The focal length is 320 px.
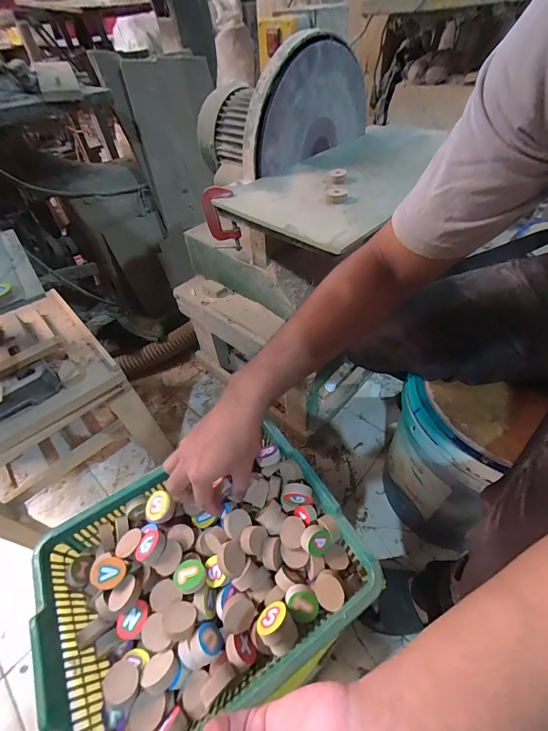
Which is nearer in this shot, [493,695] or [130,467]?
[493,695]

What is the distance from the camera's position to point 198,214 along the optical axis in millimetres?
1167

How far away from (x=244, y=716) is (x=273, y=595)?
110 mm

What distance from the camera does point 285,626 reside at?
0.288 m

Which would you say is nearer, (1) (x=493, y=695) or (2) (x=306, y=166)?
(1) (x=493, y=695)

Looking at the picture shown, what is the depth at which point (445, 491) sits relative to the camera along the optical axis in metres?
0.529

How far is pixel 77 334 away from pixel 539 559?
0.761 m

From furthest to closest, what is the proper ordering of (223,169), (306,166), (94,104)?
(94,104) → (223,169) → (306,166)

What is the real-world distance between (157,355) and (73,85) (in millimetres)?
705

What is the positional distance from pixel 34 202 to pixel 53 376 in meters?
0.677

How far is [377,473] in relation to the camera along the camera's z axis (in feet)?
2.659

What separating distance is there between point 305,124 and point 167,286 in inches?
30.90

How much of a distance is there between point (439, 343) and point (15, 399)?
67.3cm

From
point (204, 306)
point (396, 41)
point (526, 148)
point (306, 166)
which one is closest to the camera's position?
point (526, 148)

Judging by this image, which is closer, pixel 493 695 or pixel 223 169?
pixel 493 695

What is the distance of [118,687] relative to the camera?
0.901 ft

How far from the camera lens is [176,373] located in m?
1.070

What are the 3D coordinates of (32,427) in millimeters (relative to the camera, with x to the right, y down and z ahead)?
(-404, 103, 536)

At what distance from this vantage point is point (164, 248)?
44.53 inches

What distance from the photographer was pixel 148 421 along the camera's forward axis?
2.445 ft

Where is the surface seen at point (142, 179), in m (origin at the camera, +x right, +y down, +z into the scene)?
(-0.442, -0.626, 1.081)

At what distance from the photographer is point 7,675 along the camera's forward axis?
59.7 centimetres

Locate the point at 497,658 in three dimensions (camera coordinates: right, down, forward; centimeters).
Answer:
(12.0, 15.7, 17.2)
